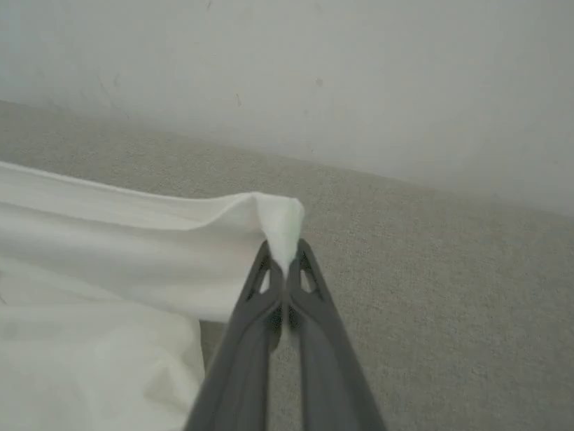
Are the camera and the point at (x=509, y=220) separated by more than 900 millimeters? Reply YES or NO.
NO
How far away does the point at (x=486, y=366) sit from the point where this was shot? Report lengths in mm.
240 millimeters, roughly.
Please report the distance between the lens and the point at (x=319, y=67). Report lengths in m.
Somewhere near 0.433 meters.
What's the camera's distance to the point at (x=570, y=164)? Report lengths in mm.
About 429 millimeters.
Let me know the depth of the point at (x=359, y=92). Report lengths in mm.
The camera is 442 millimeters from the point at (x=359, y=92).
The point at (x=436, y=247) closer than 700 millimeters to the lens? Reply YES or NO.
YES
